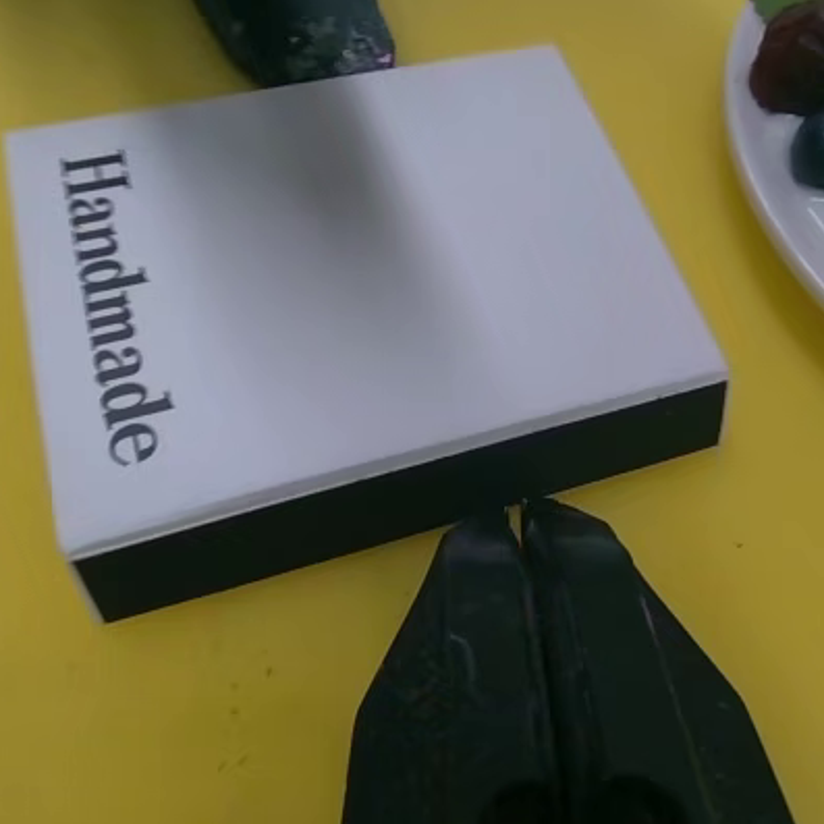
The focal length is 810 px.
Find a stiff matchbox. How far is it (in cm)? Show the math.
Location: (341, 314)
Endpoints: (35, 380), (676, 273)
Span in pixels = √((676 − 35)² + (380 − 273)²) = 650 px
Physical span ≈ 8.3 cm
Distance from the camera = focal length × physical span / span in pixels = 810 × 8.3 / 650 = 10.3 cm
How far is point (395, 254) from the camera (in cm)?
10.7
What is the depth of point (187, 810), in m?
0.088
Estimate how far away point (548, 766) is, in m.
0.061
